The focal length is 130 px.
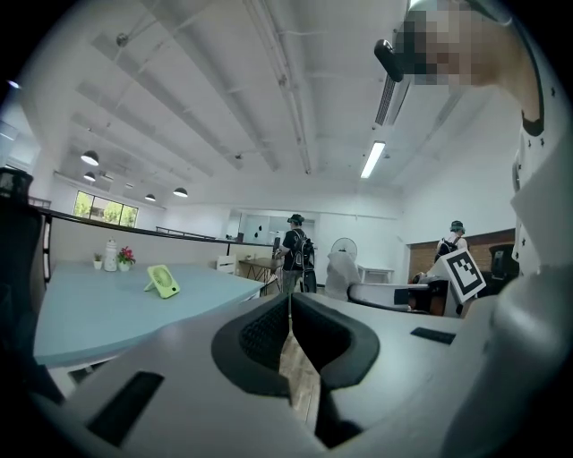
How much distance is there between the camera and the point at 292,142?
120.69 inches

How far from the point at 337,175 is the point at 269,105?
2771mm

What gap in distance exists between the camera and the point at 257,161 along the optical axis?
13.196ft

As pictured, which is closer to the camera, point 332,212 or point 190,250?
point 190,250

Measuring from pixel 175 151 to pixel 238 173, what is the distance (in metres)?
2.342

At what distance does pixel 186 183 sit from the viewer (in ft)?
16.341

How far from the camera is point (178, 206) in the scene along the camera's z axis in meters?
5.056

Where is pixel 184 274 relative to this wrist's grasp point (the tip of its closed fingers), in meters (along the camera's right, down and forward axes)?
(-0.764, 0.292, 0.706)

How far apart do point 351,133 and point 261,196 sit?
3200mm

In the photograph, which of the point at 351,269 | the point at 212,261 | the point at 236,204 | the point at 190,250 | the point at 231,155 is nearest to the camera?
the point at 351,269

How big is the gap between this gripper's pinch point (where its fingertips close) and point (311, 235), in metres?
4.145

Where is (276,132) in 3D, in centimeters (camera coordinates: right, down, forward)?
(-28.5, -225.9, 282.7)

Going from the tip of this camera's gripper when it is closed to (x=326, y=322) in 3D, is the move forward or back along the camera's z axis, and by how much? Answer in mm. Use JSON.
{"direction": "back", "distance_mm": 43}

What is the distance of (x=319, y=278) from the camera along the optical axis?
146.81 inches

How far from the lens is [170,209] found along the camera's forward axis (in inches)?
194.53

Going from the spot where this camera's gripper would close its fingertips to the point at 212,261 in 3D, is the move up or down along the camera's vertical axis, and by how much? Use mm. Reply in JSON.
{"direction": "down", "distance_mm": 362}

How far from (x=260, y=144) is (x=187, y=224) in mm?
4405

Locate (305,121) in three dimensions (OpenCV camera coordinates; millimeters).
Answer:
(331, -2003, 2144)

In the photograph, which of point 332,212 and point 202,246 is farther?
point 332,212

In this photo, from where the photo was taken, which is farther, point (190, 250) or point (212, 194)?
point (212, 194)

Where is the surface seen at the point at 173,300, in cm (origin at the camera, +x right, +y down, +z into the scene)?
(-49.8, 31.8, 43.6)

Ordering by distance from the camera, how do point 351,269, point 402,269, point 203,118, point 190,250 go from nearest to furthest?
point 351,269 < point 190,250 < point 203,118 < point 402,269

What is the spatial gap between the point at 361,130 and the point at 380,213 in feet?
7.741

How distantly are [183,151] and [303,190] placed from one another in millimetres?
4090

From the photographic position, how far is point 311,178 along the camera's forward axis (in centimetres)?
413.7

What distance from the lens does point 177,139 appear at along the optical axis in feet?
9.148

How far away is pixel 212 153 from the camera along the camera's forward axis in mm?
3580
